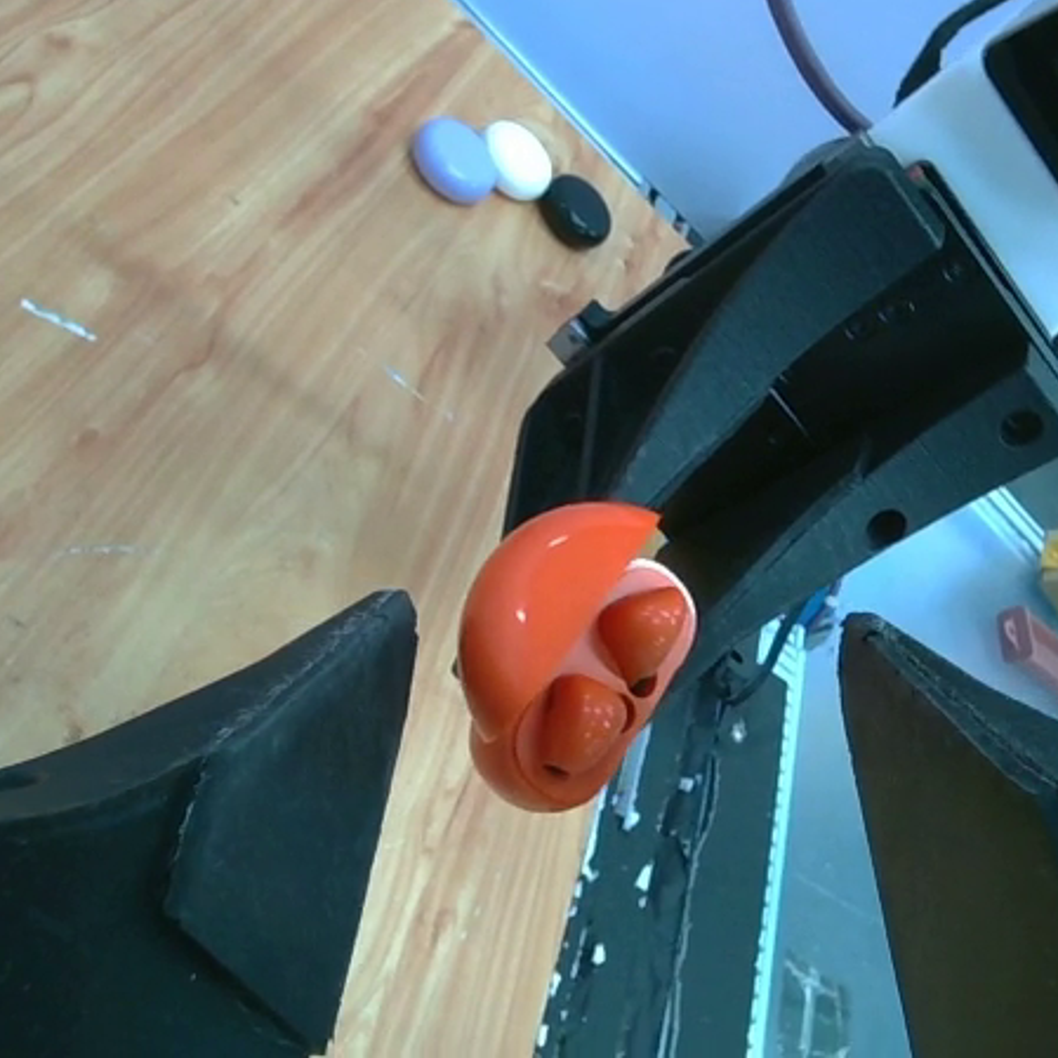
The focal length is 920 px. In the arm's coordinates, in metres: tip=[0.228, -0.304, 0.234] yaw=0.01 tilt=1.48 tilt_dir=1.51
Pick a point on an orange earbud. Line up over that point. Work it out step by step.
Orange earbud: pixel (578, 627)
Spot straight below the gripper: (604, 622)
Offset right in the picture ≈ -0.008 m
Offset up in the picture ≈ -0.004 m
Picture right, in the arm's axes = (cos(yaw), sin(yaw)) = (cos(0.01), sin(0.01)) = (1.000, 0.010)
Picture up, in the arm's axes = (-sin(yaw), cos(yaw)) = (-0.010, 1.000)
Move = offset right · picture right + offset up · picture up = -0.008 · (1.000, 0.010) + (-0.004) · (-0.010, 1.000) = (-0.008, -0.004) m
New position = tip + move = (0.228, -0.304) + (-0.008, -0.004) = (0.220, -0.308) m
Distance to move = √((-0.008)² + (-0.004)²) = 0.009 m
Lined up to begin with (within 0.02 m)? 0.009 < 0.02, so yes
